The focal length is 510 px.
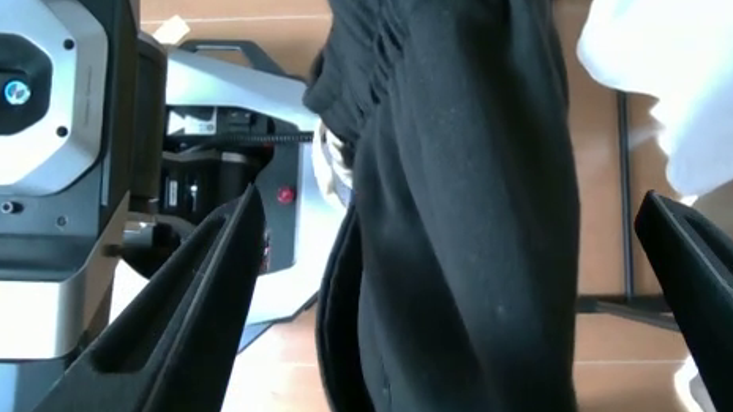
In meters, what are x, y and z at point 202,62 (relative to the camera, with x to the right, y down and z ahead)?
(-0.315, -0.280, 1.042)

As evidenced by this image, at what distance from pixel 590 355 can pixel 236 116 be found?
3.043 feet

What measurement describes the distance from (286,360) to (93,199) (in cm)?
88.4

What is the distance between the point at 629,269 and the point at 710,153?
0.458m

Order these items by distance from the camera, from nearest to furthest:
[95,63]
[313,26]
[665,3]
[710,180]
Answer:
[95,63] < [665,3] < [710,180] < [313,26]

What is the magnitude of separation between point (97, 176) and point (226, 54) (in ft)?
2.480

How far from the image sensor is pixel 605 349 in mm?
1103

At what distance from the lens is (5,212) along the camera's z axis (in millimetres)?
378

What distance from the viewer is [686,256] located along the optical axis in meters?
0.121

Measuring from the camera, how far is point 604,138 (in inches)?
44.81

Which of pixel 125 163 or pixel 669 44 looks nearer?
pixel 125 163

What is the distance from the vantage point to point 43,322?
348 mm

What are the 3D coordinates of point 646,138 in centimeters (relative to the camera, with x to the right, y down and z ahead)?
(65.2, -15.9, 112.9)

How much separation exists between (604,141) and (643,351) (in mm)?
494

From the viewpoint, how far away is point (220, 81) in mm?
1019

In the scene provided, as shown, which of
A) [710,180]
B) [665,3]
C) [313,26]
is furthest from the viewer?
[313,26]

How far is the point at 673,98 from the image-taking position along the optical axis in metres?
0.810

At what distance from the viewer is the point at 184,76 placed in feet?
3.368

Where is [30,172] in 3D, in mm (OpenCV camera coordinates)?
(-230, -22, 373)

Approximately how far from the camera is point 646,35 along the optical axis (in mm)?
693

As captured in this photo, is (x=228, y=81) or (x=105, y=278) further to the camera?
(x=228, y=81)

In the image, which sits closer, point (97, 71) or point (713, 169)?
point (97, 71)

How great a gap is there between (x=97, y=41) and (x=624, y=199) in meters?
1.079
